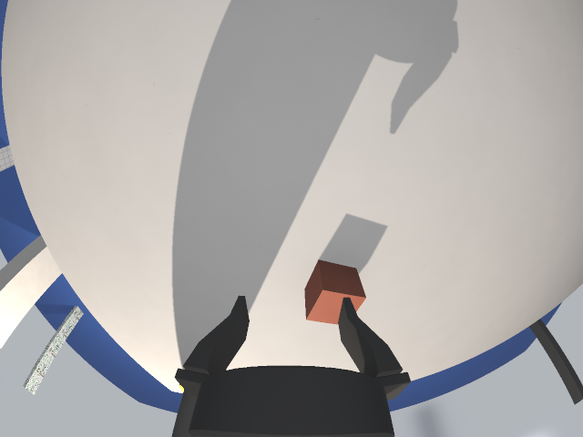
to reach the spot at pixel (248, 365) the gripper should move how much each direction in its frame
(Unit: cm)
It needs 7 centimetres to the left, 25 centimetres down and 9 centimetres forward.

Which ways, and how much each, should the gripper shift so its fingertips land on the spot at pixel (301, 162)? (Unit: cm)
Roughly 0 centimetres to the right, 7 centimetres up and 8 centimetres forward.

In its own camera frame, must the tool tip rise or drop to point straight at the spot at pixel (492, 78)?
Go up to aim at the spot at pixel (492, 78).

